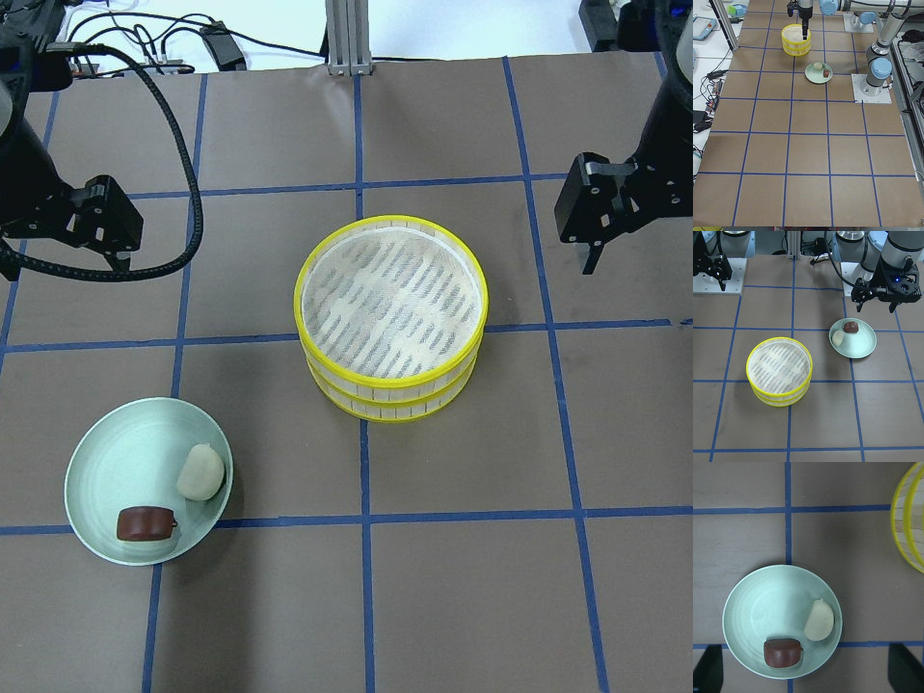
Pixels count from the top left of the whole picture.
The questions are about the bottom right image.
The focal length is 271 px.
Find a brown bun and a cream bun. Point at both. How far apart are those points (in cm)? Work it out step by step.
Brown bun: pixel (782, 653), depth ≈ 43.9 cm
Cream bun: pixel (819, 621), depth ≈ 43.4 cm
Difference across the image ≈ 8.0 cm
Depth difference = 43.9 - 43.4 = 0.5 cm
Total distance = √(difference across the image² + depth difference²) = √(8.0² + 0.5²) = 8.0 cm
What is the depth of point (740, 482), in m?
0.44
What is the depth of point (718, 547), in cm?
46.0
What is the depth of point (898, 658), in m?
0.13
